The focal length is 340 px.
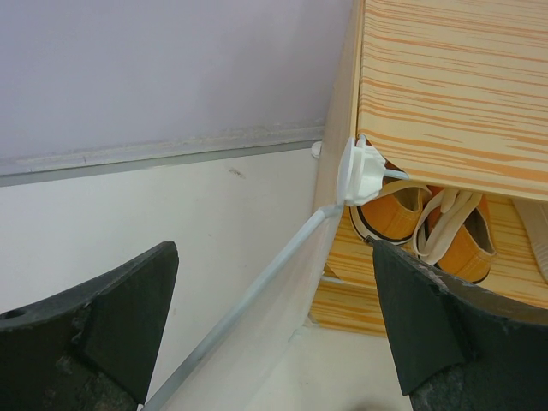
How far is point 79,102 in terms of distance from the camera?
48.7 cm

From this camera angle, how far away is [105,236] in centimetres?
48.7

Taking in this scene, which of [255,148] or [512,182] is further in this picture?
[255,148]

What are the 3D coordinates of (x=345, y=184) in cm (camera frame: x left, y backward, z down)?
(-3.2, -16.3, -1.0)

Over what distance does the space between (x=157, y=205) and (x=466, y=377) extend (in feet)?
1.656

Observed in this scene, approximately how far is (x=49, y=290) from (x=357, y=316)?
408 millimetres

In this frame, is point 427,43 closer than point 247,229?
Yes

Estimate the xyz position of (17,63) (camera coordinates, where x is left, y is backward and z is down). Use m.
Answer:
(0.339, -0.428, -0.183)

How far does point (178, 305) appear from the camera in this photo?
1.439ft

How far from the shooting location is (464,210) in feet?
0.944

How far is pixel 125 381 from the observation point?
9.7cm

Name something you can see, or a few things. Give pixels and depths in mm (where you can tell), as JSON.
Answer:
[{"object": "white corner knob", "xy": [363, 170], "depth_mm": 161}, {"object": "pale door panel", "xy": [257, 317]}]

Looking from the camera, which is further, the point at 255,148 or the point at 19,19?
the point at 255,148

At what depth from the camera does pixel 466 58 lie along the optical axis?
0.774ft

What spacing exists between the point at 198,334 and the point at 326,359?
0.538ft

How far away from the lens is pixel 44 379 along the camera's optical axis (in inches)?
2.53

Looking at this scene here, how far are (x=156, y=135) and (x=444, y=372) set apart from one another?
0.565 meters

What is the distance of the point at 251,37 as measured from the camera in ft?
1.524
